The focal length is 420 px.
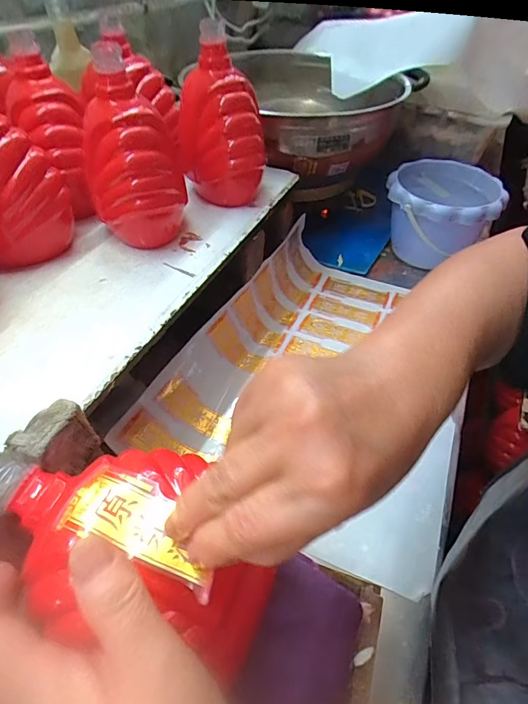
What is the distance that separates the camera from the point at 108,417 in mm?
422

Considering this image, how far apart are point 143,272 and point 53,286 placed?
83 mm

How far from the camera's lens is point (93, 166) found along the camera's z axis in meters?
0.386

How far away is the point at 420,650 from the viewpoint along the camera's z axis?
12.28 inches

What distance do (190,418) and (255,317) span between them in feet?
0.506

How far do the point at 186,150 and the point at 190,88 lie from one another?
0.191 feet

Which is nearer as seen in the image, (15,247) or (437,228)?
(15,247)

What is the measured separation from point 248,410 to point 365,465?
0.171ft

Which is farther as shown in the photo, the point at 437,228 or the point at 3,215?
the point at 437,228

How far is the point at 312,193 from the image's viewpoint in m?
0.633

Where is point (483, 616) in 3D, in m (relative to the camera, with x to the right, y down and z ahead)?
(0.114, 0.137, 0.218)

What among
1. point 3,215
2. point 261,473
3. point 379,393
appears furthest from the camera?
point 3,215

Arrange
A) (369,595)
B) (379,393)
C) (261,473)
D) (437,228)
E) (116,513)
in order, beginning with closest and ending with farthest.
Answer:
(261,473)
(379,393)
(116,513)
(369,595)
(437,228)

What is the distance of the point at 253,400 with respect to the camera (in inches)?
7.05

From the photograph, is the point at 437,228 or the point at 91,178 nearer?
the point at 91,178

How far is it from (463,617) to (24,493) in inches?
9.75

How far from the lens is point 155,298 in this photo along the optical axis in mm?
386

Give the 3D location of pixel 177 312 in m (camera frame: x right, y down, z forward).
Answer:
(-0.076, -0.035, 0.372)

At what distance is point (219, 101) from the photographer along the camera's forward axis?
0.412 m

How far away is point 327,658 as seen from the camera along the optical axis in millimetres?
276

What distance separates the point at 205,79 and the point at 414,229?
320mm

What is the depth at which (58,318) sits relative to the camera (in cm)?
36.4

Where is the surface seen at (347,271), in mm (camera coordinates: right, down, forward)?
(126, -122, 635)
